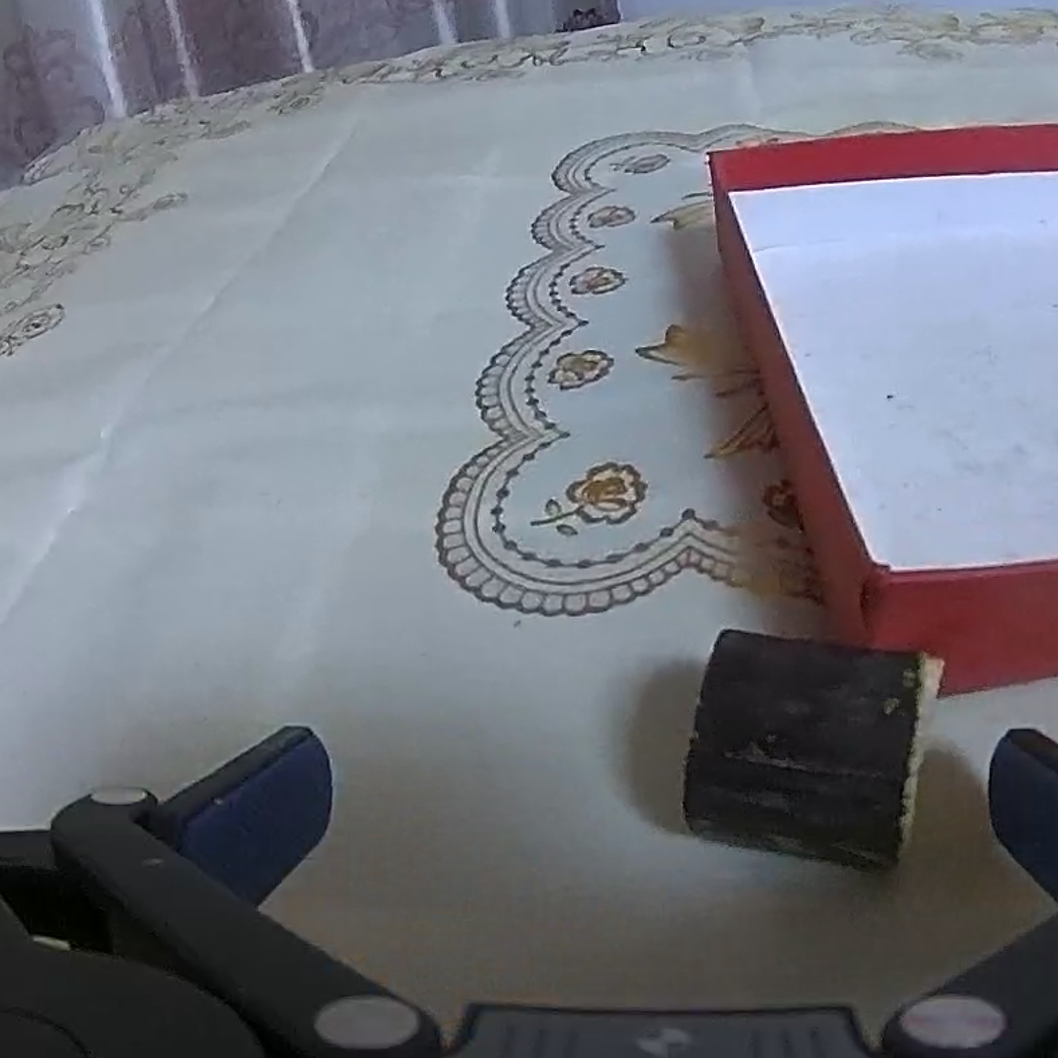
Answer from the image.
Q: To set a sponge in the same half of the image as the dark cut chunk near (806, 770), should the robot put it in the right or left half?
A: right
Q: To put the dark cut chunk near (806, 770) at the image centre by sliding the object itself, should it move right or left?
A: left
